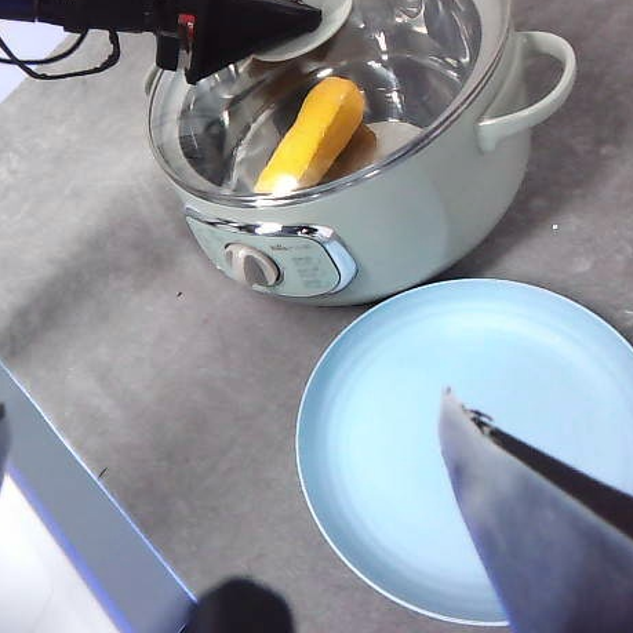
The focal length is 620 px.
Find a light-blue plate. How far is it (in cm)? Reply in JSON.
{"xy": [527, 357], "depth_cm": 37.8}
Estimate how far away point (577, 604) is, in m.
0.087
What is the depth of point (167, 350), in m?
0.507
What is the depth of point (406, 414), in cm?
39.3
